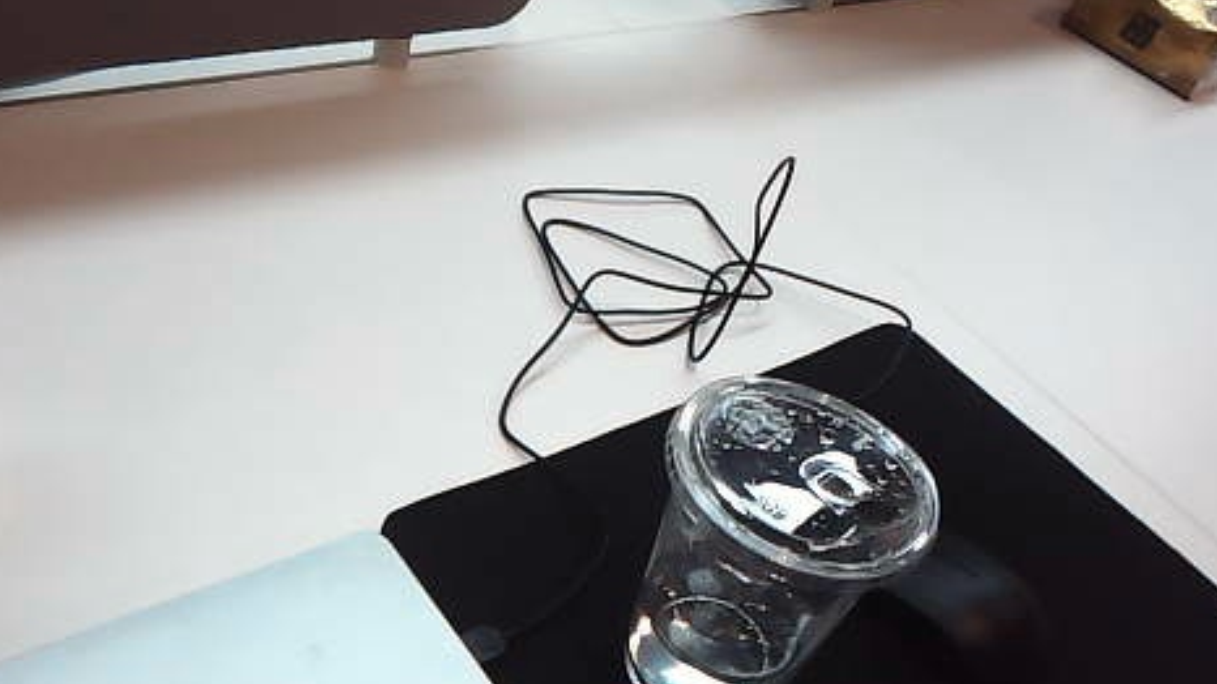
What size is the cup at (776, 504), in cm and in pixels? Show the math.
Physical size ≈ 13.0 cm
Endpoints: (626, 650), (869, 416)
Apparent size = √((869 - 626)² + (650 - 416)²) = 337 px
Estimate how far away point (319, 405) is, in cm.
55.4
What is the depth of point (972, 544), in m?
0.580
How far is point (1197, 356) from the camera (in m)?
0.748
